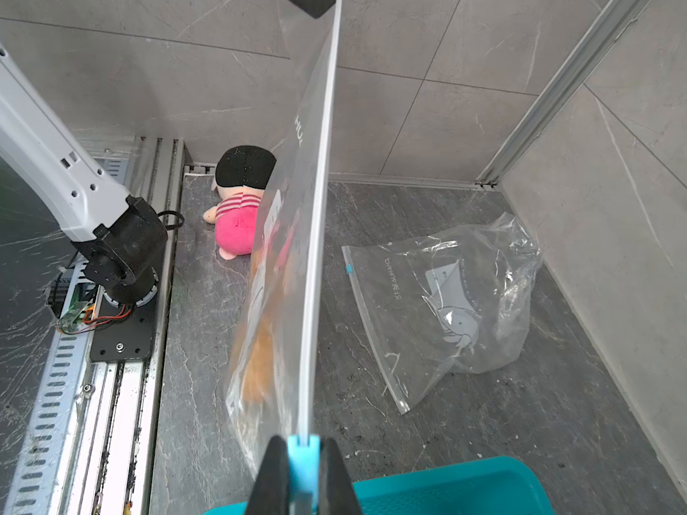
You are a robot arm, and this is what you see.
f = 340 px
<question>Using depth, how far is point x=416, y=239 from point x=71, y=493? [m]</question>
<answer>Approximately 0.558 m</answer>
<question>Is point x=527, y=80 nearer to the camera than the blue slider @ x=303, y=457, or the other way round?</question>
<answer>The blue slider @ x=303, y=457</answer>
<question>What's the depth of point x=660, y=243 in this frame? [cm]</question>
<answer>Approximately 57.9 cm</answer>
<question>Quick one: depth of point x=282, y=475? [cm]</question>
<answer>Approximately 7.6 cm</answer>
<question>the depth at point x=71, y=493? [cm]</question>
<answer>Approximately 32.3 cm</answer>
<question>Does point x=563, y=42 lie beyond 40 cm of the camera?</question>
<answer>Yep</answer>
